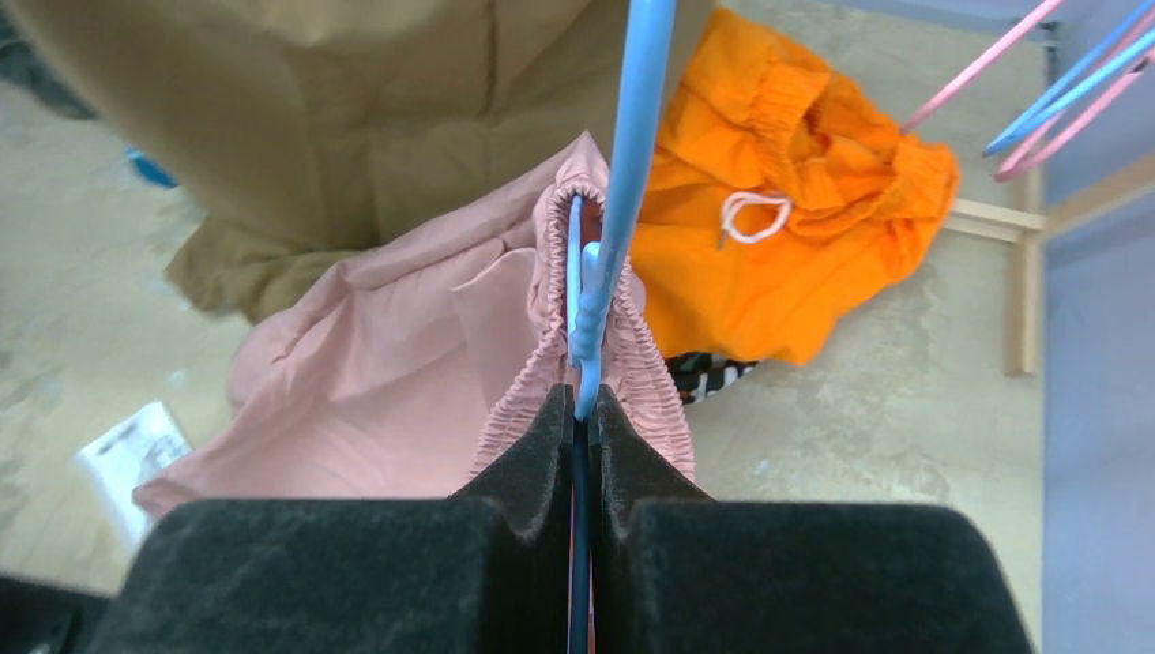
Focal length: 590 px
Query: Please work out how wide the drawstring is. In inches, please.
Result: 1.6
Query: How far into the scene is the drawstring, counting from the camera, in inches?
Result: 18.2
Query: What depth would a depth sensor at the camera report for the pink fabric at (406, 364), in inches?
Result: 16.9
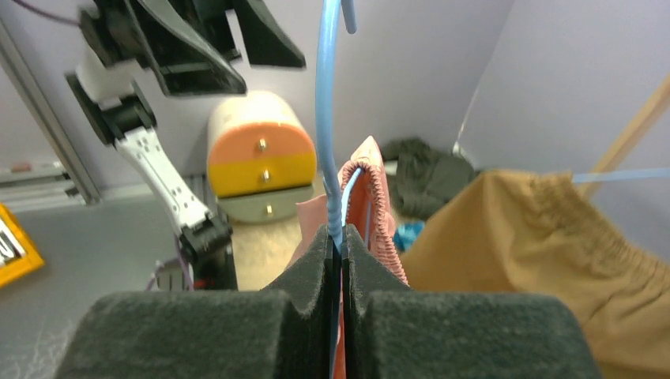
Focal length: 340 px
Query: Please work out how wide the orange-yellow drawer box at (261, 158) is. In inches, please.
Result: 7.7
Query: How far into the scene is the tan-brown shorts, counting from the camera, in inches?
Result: 15.9
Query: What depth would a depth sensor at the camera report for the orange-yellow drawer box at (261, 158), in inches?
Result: 27.8
